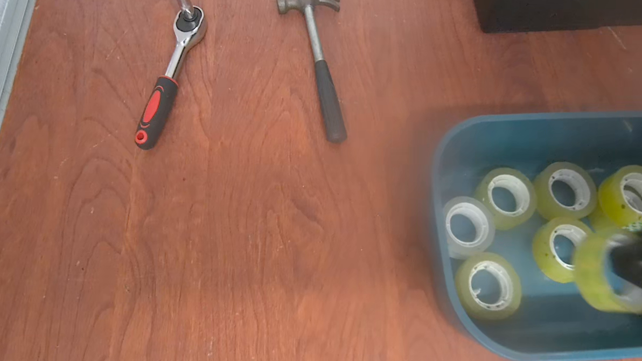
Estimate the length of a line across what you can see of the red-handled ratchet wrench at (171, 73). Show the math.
Real size ≈ 14.3 cm
Edges: (152, 146), (191, 2)
Size in the image = √((191 − 152)² + (146 − 2)²) = 149 px
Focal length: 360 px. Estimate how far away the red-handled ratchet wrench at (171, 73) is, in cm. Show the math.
Distance = focal length × real size / size in the image = 360 × 14.3 / 149 = 34.6 cm
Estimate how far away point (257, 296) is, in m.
0.295
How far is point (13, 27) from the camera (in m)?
0.401
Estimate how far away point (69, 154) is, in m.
0.330
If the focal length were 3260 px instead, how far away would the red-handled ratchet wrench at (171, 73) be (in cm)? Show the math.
Distance = focal length × real size / size in the image = 3260 × 14.3 / 149 = 312.9 cm
